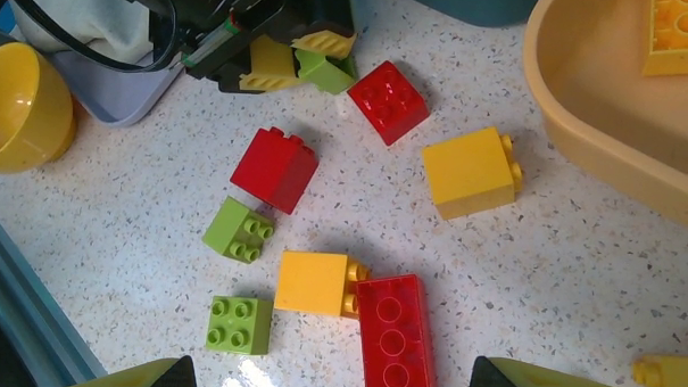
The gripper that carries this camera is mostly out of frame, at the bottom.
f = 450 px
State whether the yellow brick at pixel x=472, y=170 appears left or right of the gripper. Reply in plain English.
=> In this image, the yellow brick at pixel x=472, y=170 sits on the gripper's right.
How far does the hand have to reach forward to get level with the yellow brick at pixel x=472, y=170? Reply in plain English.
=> Depth-wise, along the approach, the yellow brick at pixel x=472, y=170 lies in front of the fingers by 136 millimeters.
